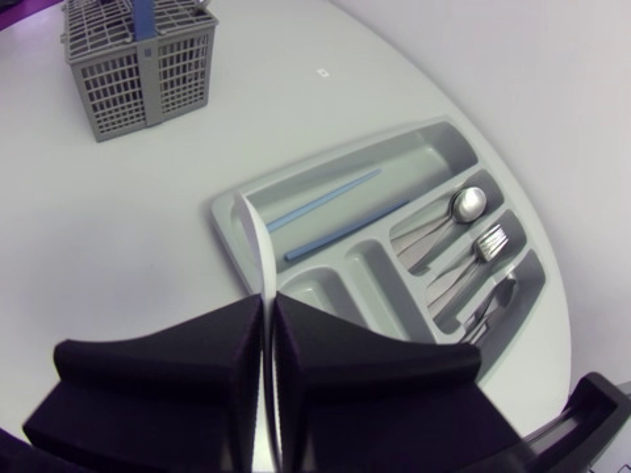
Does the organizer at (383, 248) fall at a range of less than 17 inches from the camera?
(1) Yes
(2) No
(1) Yes
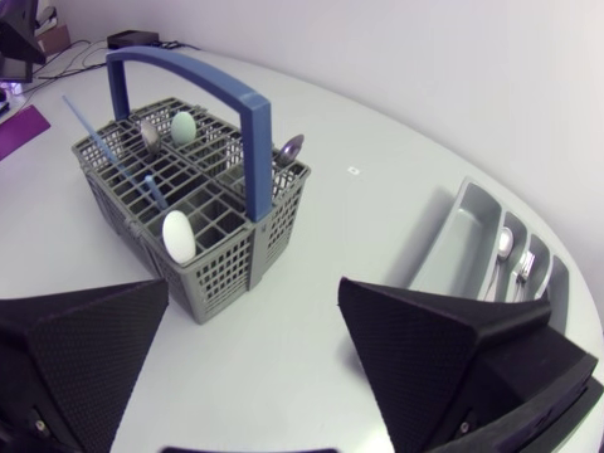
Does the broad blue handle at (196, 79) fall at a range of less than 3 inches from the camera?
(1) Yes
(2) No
(2) No
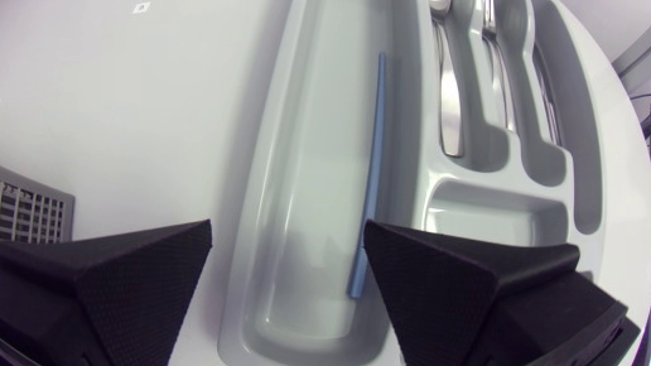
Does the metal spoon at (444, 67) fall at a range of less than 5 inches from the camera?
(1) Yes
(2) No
(2) No
